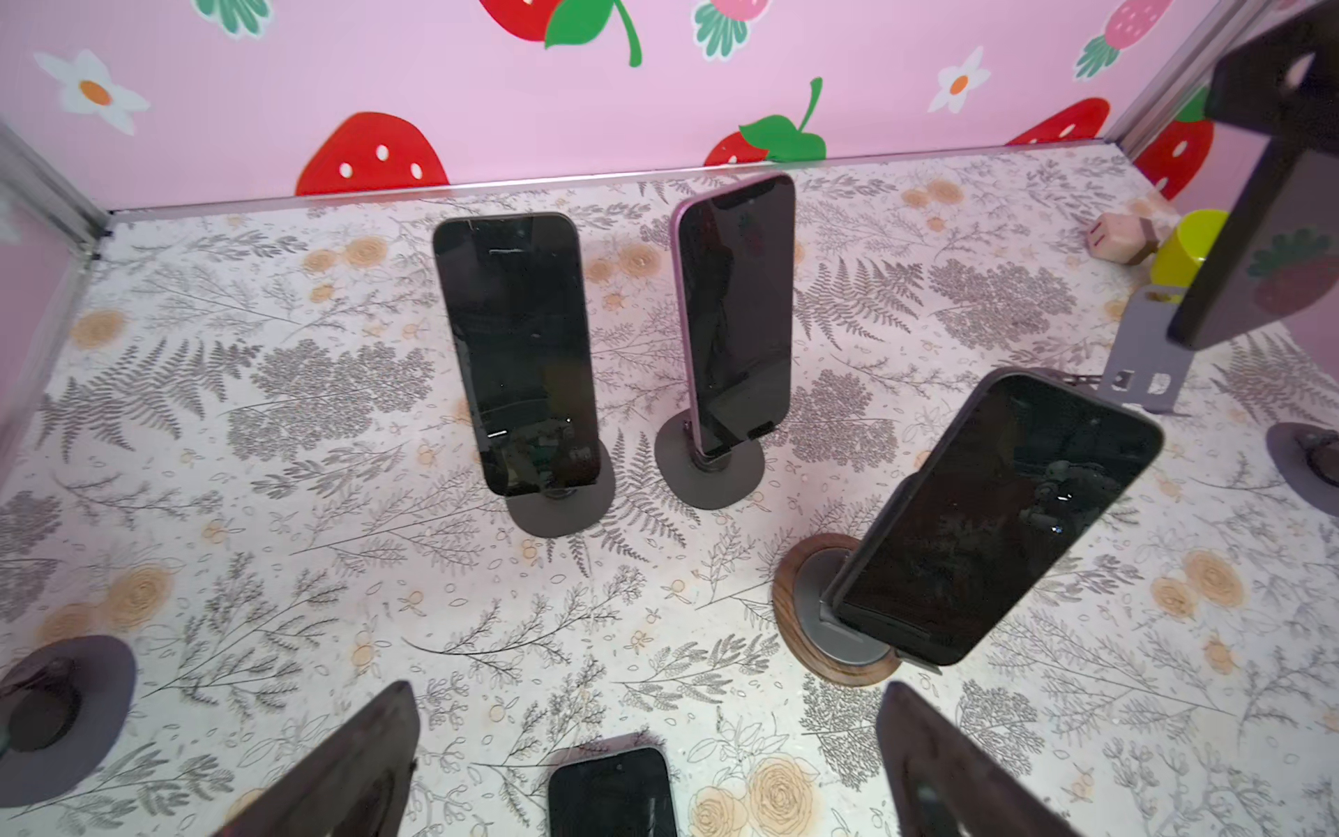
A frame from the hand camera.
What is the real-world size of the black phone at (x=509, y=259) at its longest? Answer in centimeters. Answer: Maybe 14.5 cm.
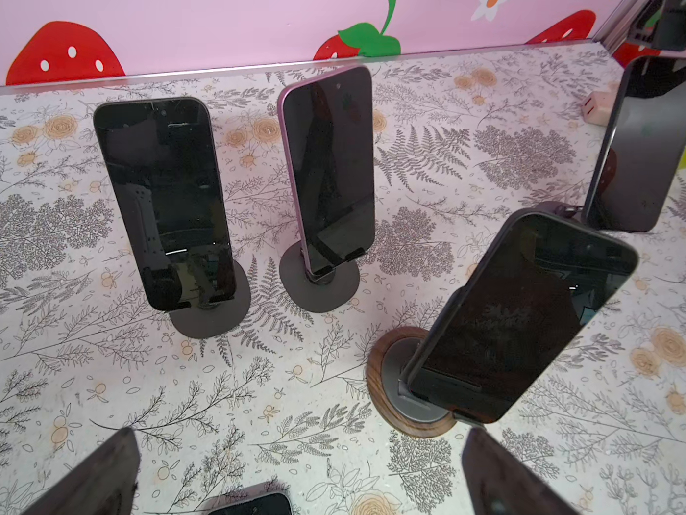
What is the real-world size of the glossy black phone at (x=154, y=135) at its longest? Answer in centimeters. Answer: Maybe 14.6 cm.
